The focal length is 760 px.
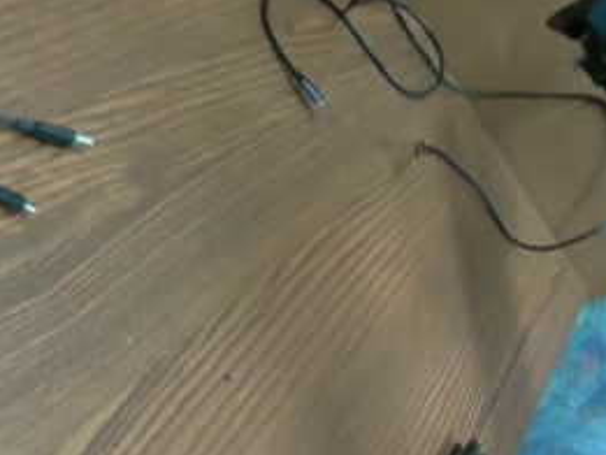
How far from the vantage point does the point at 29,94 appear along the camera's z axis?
1.491 feet

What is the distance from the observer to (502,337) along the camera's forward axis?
0.758 m

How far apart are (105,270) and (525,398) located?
1.523 ft

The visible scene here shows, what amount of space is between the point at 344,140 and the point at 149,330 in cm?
31.6

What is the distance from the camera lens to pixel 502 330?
762 millimetres

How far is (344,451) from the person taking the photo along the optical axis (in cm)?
52.6

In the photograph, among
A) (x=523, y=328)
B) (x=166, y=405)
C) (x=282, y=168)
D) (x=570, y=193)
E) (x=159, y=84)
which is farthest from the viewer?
(x=570, y=193)

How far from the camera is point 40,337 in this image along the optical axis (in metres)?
0.389

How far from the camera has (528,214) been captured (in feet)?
3.029

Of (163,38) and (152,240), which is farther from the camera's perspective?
(163,38)

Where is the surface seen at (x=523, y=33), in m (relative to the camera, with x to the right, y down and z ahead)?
(0.236, -0.210, 0.892)

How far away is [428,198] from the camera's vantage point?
2.520ft

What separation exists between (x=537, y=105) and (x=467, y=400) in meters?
0.394

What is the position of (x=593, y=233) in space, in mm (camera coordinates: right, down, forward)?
(330, 9, 936)

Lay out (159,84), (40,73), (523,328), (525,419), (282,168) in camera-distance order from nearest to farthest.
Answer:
(40,73), (159,84), (282,168), (525,419), (523,328)

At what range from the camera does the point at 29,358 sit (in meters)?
0.378

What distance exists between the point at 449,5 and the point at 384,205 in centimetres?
32.7

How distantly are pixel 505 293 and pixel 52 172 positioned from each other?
511mm

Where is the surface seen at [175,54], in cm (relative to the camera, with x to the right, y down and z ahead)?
(-9.9, -13.1, 57.8)

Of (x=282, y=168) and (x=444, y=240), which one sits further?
(x=444, y=240)

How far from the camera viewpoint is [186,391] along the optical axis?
0.447 m

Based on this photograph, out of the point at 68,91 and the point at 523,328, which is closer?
the point at 68,91

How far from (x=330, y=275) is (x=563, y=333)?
37.4 centimetres
